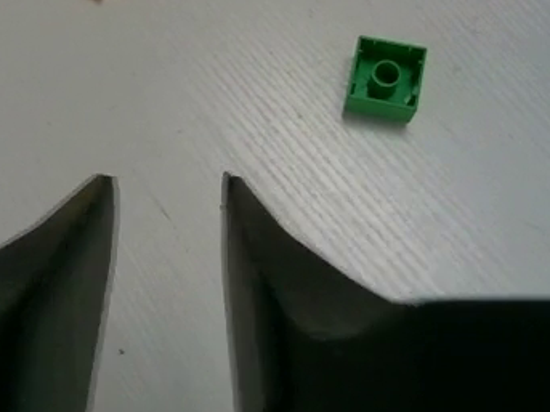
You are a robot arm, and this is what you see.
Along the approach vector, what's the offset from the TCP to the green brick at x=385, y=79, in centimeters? About 12.5cm
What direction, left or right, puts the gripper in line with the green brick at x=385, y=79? Right
